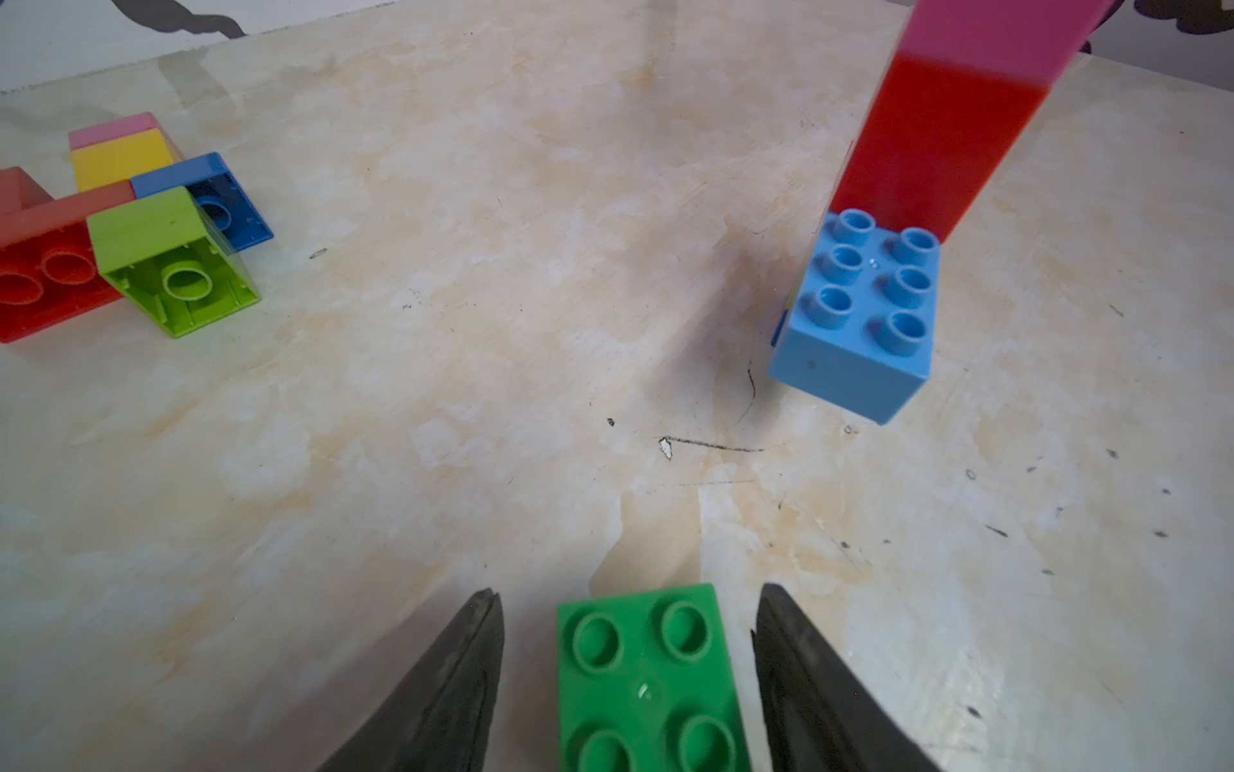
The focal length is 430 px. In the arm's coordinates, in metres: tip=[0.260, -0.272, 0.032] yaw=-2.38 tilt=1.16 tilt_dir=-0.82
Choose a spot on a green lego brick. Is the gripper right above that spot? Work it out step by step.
Green lego brick: at (644, 671)
Where the gripper would land: (622, 614)
Offset right in the image ≈ 0.004 m
Offset up in the image ≈ -0.012 m
Image right, in the arm's axes = (cos(yaw), sin(yaw)) = (cos(-2.38), sin(-2.38)) = (-0.724, -0.690)
Image up, in the arm's axes = (-sin(yaw), cos(yaw)) = (0.690, -0.724)
Move = offset right × image right + offset up × image up = 0.004 × (-0.724, -0.690) + (-0.012) × (0.690, -0.724) = (-0.011, 0.006) m
Target = tip + move = (0.260, -0.272) + (-0.011, 0.006) = (0.249, -0.266) m
Distance to move = √((-0.011)² + 0.006²) = 0.013 m
Lined up (within 0.02 m)? 0.013 < 0.02, so yes
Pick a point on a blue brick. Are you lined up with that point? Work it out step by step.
Blue brick: at (855, 336)
Where the gripper would land: (622, 614)
Offset right in the image ≈ 0.053 m
Offset up in the image ≈ 0.047 m
Image right, in the arm's axes = (cos(yaw), sin(yaw)) = (cos(-2.38), sin(-2.38)) = (-0.724, -0.690)
Image up, in the arm's axes = (-sin(yaw), cos(yaw)) = (0.690, -0.724)
Move = offset right × image right + offset up × image up = 0.053 × (-0.724, -0.690) + 0.047 × (0.690, -0.724) = (-0.006, -0.071) m
Target = tip + move = (0.260, -0.272) + (-0.006, -0.071) = (0.254, -0.343) m
Distance to move = √((-0.006)² + (-0.071)²) = 0.071 m
Lined up (within 0.02 m)? 0.071 ≥ 0.02, so no
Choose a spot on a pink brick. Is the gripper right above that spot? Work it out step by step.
Pink brick: at (1017, 38)
Where the gripper would land: (622, 614)
Offset right in the image ≈ 0.079 m
Offset up in the image ≈ 0.083 m
Image right, in the arm's axes = (cos(yaw), sin(yaw)) = (cos(-2.38), sin(-2.38)) = (-0.724, -0.690)
Image up, in the arm's axes = (-sin(yaw), cos(yaw)) = (0.690, -0.724)
Move = offset right × image right + offset up × image up = 0.079 × (-0.724, -0.690) + 0.083 × (0.690, -0.724) = (0.000, -0.115) m
Target = tip + move = (0.260, -0.272) + (0.000, -0.115) = (0.260, -0.387) m
Distance to move = √(0.000² + (-0.115)²) = 0.115 m
Lined up (within 0.02 m)? 0.115 ≥ 0.02, so no
